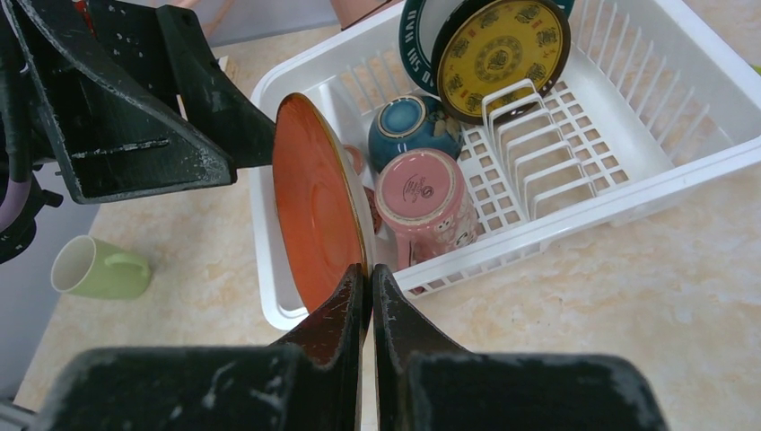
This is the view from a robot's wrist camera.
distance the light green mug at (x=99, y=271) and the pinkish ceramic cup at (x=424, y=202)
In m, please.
The distance is about 0.466 meters.
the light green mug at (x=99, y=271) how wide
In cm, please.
The light green mug at (x=99, y=271): about 7.9 centimeters.
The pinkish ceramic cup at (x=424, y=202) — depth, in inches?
13.9 inches from the camera.
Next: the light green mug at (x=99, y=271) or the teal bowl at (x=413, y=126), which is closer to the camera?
The teal bowl, it seems.
